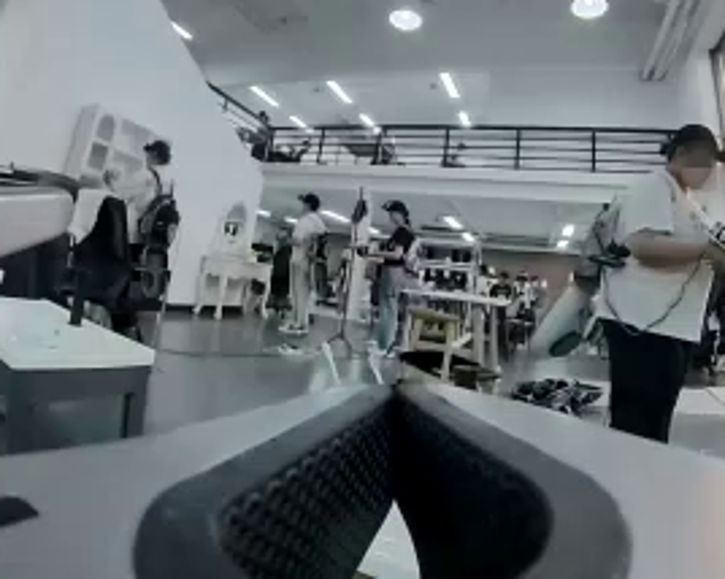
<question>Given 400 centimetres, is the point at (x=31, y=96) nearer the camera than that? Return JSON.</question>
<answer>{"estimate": true}</answer>
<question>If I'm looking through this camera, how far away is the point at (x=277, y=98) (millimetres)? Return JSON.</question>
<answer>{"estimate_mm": 7790}</answer>
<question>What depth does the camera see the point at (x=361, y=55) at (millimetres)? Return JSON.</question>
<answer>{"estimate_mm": 6486}</answer>
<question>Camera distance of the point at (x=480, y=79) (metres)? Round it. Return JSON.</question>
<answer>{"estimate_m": 6.05}</answer>
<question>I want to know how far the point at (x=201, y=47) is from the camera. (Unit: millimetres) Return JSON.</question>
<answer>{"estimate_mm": 7274}</answer>
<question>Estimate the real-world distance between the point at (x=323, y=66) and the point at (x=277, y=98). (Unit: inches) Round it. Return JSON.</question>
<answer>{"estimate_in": 58}</answer>
